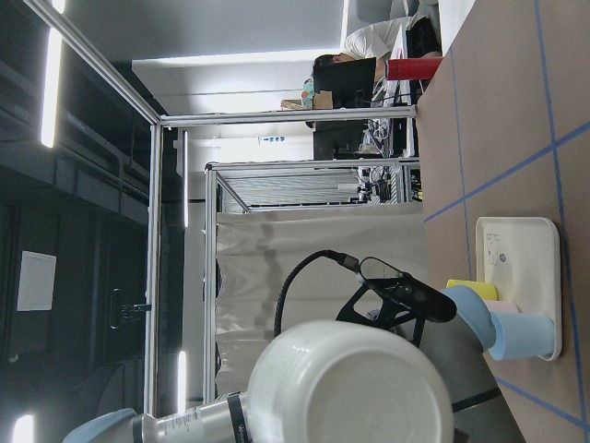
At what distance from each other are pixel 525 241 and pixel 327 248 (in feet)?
4.350

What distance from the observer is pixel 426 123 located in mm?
1366

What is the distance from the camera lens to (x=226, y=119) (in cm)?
153.6

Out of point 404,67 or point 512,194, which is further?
point 404,67

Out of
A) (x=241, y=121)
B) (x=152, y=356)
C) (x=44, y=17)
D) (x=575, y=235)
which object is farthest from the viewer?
(x=241, y=121)

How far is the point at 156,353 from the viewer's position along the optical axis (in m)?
1.438

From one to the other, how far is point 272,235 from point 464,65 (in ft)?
4.088

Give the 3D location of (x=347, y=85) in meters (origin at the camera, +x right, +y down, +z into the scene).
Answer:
(0.273, -0.722, 2.285)

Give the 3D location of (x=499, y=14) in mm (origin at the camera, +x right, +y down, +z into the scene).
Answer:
(386, -391, 807)

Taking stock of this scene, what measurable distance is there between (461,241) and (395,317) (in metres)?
0.691

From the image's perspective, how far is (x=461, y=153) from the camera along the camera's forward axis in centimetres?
105.0

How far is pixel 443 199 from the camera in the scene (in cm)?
120.2

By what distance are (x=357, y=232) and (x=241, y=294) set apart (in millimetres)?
626

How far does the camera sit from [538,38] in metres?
0.672

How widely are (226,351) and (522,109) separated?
65.85 inches

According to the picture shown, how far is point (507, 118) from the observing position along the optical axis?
31.20 inches

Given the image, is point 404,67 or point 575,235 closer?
point 575,235

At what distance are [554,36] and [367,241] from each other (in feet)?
4.727

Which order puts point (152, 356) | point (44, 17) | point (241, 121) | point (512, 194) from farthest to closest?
point (241, 121)
point (152, 356)
point (44, 17)
point (512, 194)

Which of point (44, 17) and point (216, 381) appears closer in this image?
point (44, 17)

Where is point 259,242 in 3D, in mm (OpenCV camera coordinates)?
(-177, 107, 2058)

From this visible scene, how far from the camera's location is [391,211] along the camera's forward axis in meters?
2.024

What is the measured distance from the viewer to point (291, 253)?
2.041m
